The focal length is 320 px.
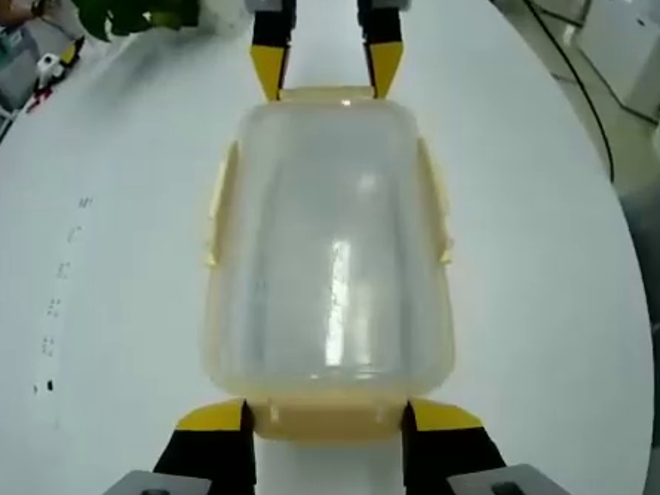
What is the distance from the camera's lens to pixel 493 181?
0.251 m

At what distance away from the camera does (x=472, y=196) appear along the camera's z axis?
246 mm

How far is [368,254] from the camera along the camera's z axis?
0.692 ft

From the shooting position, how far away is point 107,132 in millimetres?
332

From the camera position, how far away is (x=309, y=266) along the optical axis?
209 mm

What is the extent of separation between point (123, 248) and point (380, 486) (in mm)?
291

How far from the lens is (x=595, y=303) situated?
0.644ft

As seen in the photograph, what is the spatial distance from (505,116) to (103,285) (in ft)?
1.457

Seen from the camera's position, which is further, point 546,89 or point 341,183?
point 546,89

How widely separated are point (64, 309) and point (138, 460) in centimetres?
16.8

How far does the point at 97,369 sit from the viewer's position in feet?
0.668

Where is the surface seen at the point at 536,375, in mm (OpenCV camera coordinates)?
(152, 93, 181)

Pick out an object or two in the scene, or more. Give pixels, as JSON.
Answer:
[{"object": "clear container", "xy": [330, 254]}]

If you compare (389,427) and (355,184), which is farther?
(355,184)

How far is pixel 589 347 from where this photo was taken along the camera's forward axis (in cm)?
18.3

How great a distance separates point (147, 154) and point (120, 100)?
0.180 m

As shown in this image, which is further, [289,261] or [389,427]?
[289,261]

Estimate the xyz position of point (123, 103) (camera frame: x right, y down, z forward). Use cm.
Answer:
(-30.4, -21.7, 35.7)
